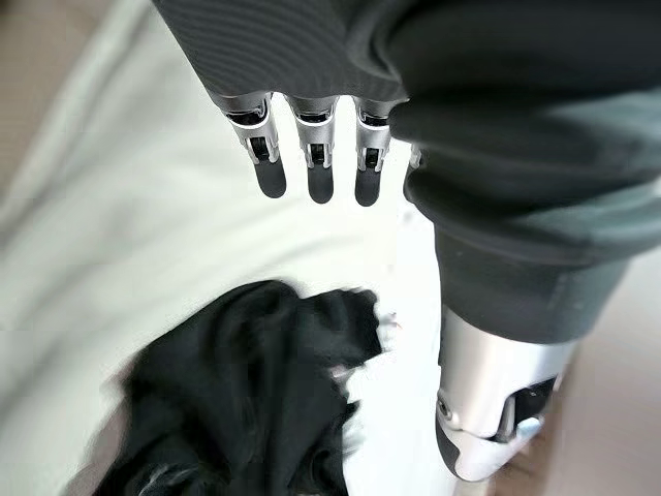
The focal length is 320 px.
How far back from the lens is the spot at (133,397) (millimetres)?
The depth is 303 millimetres.

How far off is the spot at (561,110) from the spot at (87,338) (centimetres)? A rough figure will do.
About 39 centimetres apart.

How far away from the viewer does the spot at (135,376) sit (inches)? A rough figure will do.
I'd estimate 12 inches.

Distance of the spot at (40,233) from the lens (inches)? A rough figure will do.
About 14 inches.

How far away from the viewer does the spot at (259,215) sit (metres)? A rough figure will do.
Depth: 0.36 metres.

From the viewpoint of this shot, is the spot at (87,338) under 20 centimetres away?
no

